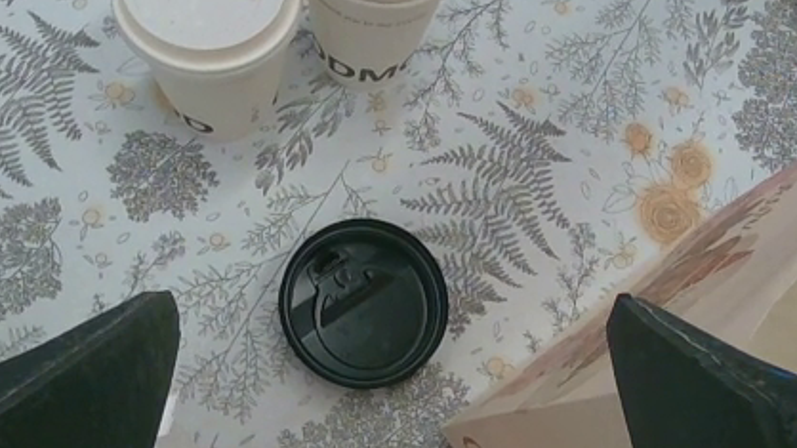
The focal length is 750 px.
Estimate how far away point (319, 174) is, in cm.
45.4
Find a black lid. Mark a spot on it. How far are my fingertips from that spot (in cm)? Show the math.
Where the fingertips would meet: at (393, 313), depth ~ 14.9 cm
Black lid: at (363, 286), depth ~ 41.7 cm
Forward = object depth - fingertip depth = 41.7 - 14.9 = 26.8 cm
Right of the fingertips ~ -1.9 cm
Down from the fingertips ~ 1.8 cm
Straight-line distance = sqrt(forward**2 + right**2 + down**2) = sqrt(26.8**2 + (-1.9)**2 + 1.8**2) = 26.9 cm
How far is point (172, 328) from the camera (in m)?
0.150
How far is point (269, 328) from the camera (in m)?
0.420
